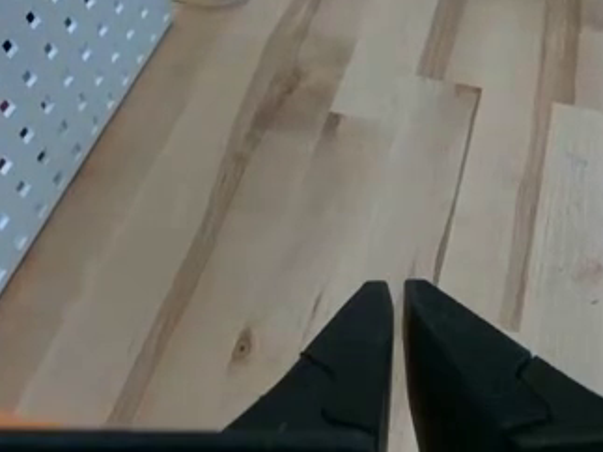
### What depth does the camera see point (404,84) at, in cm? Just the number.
37.6

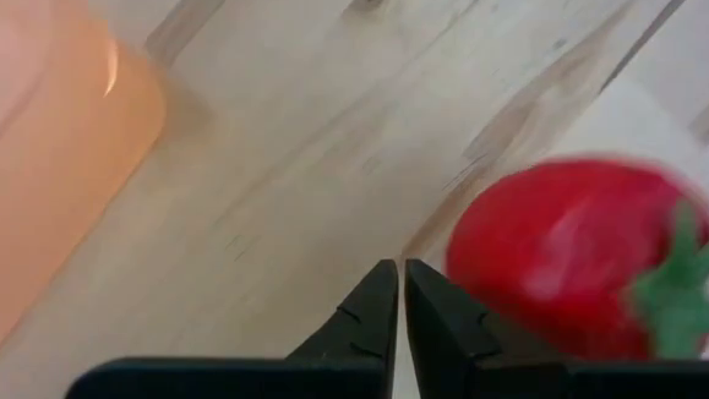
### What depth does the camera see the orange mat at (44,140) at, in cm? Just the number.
13.8

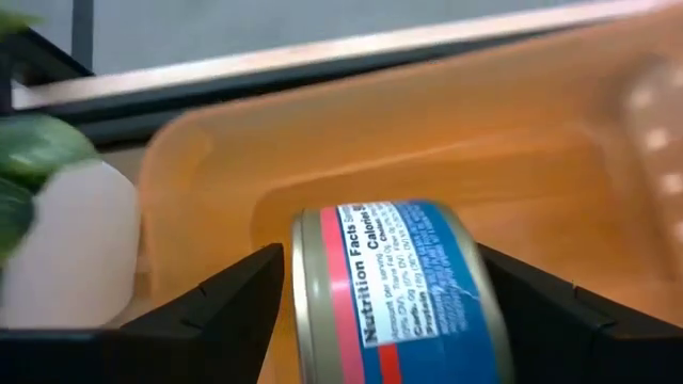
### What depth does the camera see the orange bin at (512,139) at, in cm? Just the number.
16.1

